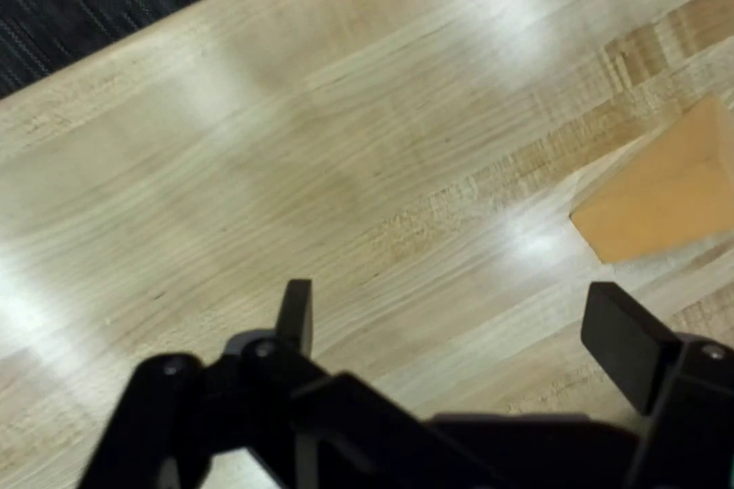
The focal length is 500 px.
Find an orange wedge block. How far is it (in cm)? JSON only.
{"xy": [667, 193], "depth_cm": 25.0}
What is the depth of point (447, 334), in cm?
28.9
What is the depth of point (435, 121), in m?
0.266
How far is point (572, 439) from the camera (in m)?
0.090
